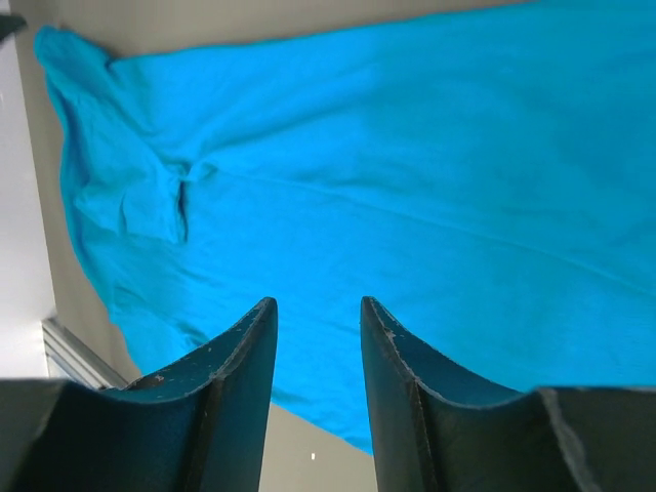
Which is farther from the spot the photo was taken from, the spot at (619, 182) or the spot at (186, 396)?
the spot at (619, 182)
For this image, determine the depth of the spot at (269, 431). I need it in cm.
roughly 41.3 centimetres
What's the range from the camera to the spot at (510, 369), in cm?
roughly 24.8 centimetres
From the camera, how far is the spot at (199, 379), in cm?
roughly 7.5 centimetres
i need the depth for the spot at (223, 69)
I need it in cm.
roughly 31.0 centimetres
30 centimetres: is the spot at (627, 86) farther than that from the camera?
no
